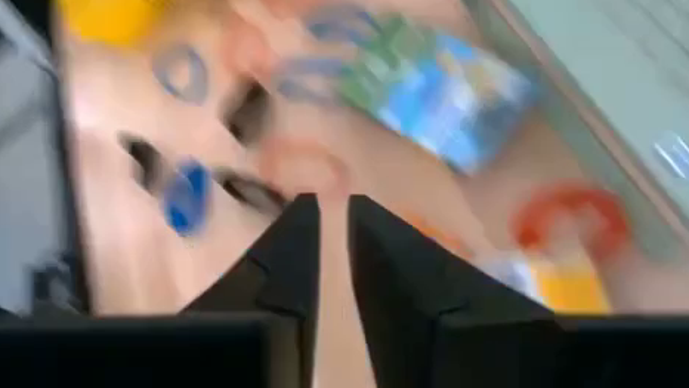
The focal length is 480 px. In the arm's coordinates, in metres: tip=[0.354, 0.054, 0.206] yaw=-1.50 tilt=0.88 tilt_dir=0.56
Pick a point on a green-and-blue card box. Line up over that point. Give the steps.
Green-and-blue card box: pixel (442, 88)
Spot straight below the gripper: (490, 286)
Error right in the image ≈ -0.007 m
Error up in the image ≈ 0.121 m
Image right, in the arm's axes = (cos(yaw), sin(yaw)) = (cos(-1.50), sin(-1.50)) = (0.071, -0.997)
Image up, in the arm's axes = (-sin(yaw), cos(yaw)) = (0.997, 0.071)
Move = error right × image right + error up × image up = -0.007 × (0.071, -0.997) + 0.121 × (0.997, 0.071) = (0.120, 0.016) m
Target = tip + move = (0.354, 0.054) + (0.120, 0.016) = (0.474, 0.070) m
Length of the move = √(0.120² + 0.016²) = 0.121 m
Lined up to begin with (within 0.02 m)? 0.121 ≥ 0.02, so no
